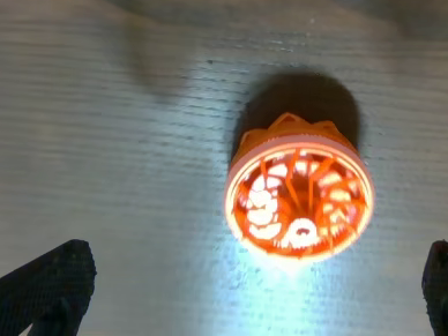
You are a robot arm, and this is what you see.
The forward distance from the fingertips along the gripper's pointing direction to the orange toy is 29 millimetres.
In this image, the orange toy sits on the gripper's right.
